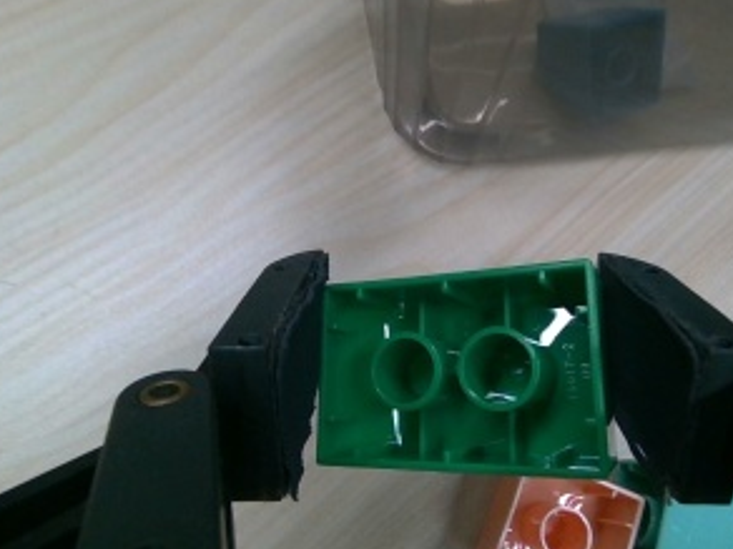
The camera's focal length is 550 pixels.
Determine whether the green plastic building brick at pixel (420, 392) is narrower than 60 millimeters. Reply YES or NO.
YES
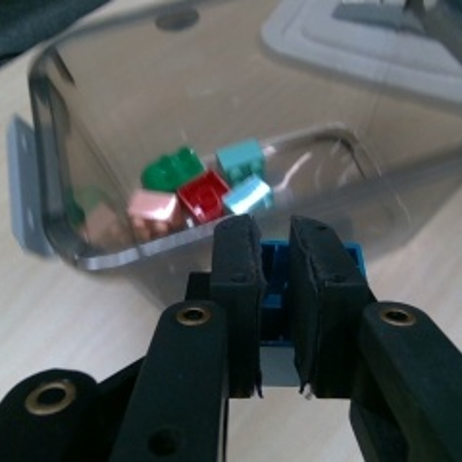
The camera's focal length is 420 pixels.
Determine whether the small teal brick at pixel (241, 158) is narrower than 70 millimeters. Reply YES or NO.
YES
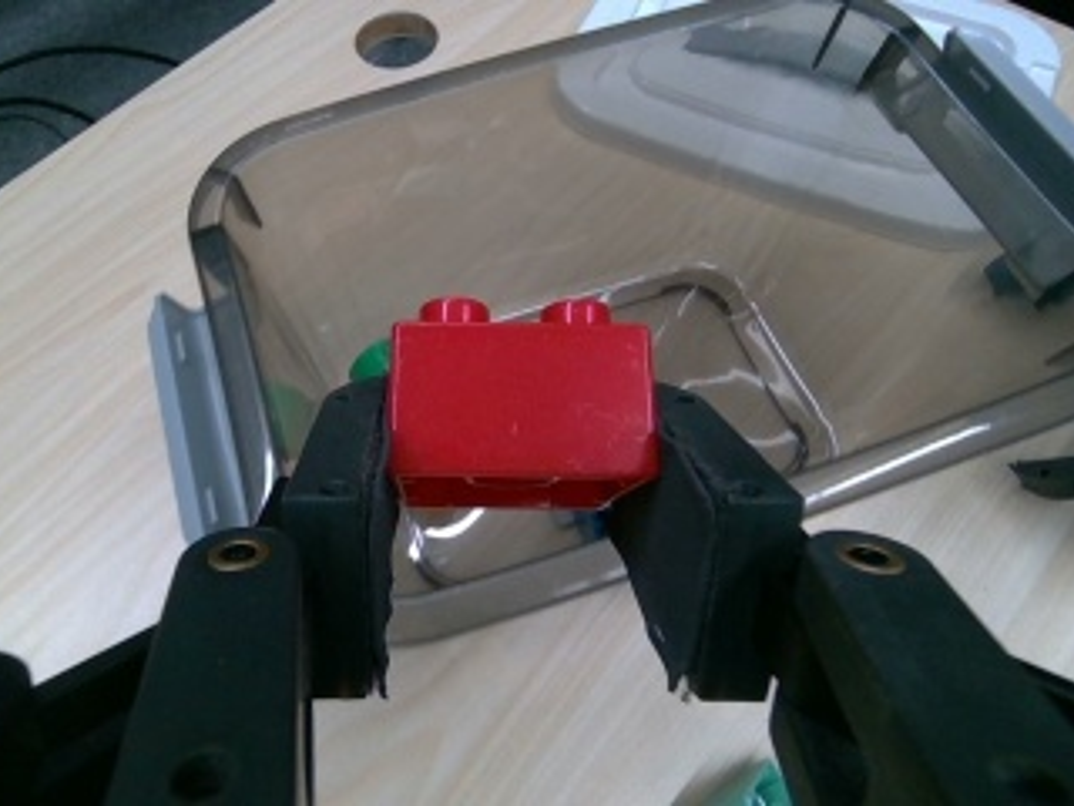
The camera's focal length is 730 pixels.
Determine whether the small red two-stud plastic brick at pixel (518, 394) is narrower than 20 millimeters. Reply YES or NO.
NO
